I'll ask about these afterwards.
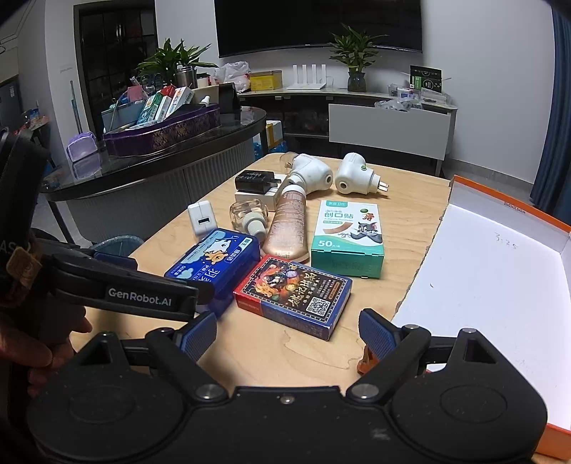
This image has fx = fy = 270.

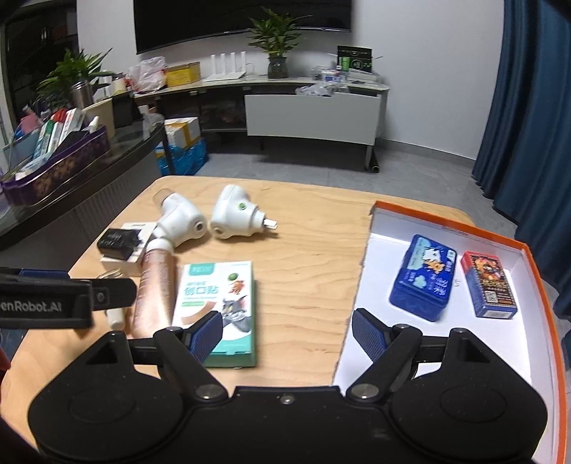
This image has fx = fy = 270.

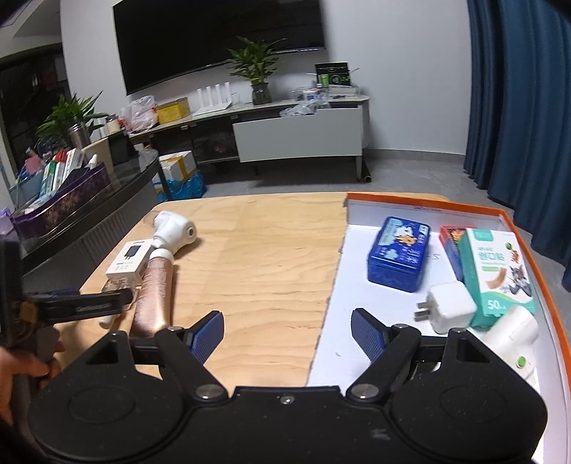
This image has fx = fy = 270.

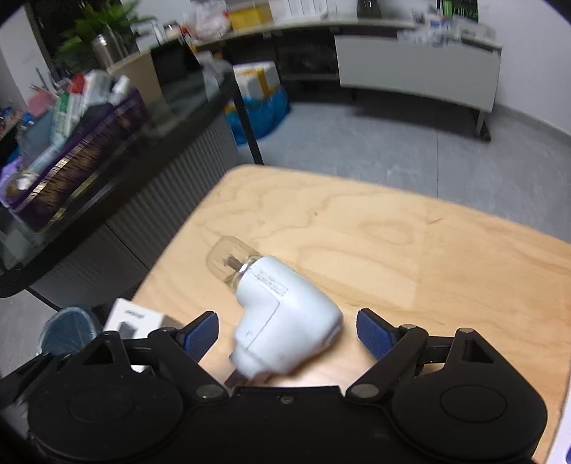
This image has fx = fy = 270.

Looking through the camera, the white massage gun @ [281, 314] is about 13.1 cm away.
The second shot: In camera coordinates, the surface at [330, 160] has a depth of 137.2 cm.
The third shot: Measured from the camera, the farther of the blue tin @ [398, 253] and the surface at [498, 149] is the surface at [498, 149].
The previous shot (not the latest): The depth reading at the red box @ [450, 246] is 27.1 cm.
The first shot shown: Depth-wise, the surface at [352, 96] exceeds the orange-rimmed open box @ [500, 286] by 97.1 cm.
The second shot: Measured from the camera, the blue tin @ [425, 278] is 23.0 cm away.
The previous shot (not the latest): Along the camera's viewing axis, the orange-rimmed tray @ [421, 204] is 30.5 cm out.
